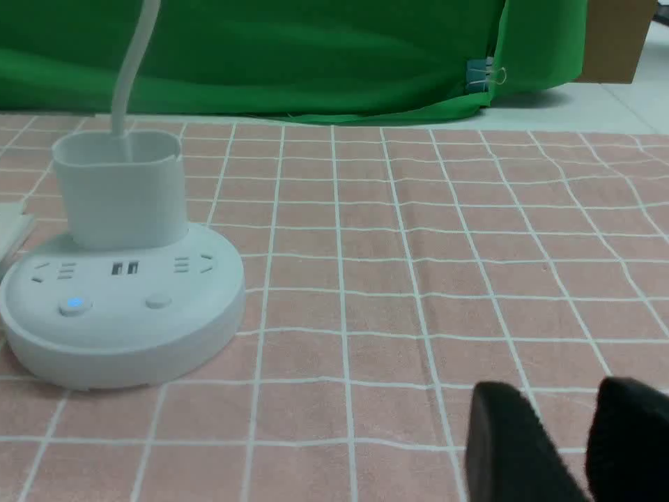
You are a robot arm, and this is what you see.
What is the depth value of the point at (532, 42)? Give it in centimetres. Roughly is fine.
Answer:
The camera is 63 cm from the point at (532, 42).
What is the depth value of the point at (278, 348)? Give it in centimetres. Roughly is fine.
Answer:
The camera is 36 cm from the point at (278, 348).
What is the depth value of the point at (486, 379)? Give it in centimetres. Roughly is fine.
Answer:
The camera is 34 cm from the point at (486, 379).
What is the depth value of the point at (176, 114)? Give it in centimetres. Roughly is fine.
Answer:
The camera is 65 cm from the point at (176, 114).
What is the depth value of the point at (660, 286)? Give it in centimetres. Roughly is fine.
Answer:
The camera is 42 cm from the point at (660, 286).
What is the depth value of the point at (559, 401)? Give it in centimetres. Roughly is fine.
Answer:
The camera is 33 cm from the point at (559, 401).
